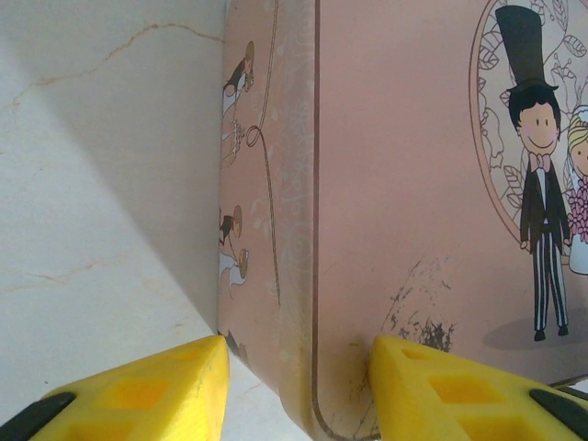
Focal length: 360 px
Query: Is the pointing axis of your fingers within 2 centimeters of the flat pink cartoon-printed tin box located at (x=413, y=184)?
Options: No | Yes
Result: No
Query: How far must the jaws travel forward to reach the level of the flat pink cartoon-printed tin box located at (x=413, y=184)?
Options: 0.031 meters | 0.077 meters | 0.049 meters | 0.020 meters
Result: 0.031 meters
